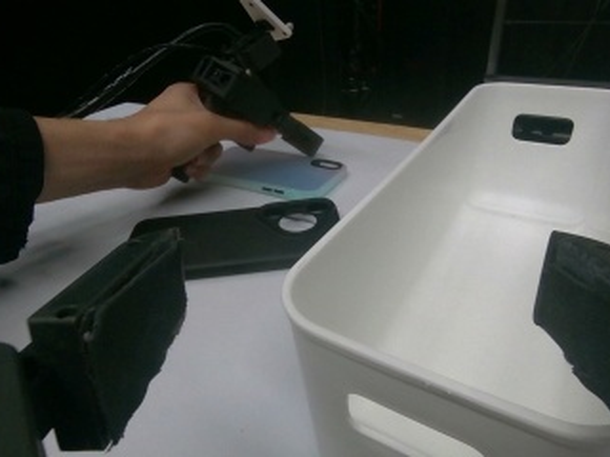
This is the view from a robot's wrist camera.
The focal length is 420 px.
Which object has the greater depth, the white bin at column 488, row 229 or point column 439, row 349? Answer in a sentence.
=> Of the white bin at column 488, row 229 and point column 439, row 349, the one farther from the camera is the white bin at column 488, row 229.
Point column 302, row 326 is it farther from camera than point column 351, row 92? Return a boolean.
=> False
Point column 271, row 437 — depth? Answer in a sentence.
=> Along the camera's viewing axis, point column 271, row 437 is 18.7 cm out.
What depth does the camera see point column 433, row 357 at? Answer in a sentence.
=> The distance from the camera to point column 433, row 357 is 21.6 cm.
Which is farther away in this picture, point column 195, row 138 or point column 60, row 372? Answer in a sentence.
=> Of point column 195, row 138 and point column 60, row 372, the more distant from the viewpoint is point column 195, row 138.
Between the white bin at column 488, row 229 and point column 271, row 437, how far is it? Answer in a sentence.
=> From point column 271, row 437 to the white bin at column 488, row 229 it is 21.6 cm.
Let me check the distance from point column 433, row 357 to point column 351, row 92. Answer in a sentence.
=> The Euclidean distance from point column 433, row 357 to point column 351, row 92 measures 175.9 cm.
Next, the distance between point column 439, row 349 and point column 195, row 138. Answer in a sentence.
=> The distance separating point column 439, row 349 and point column 195, row 138 is roughly 25.0 cm.
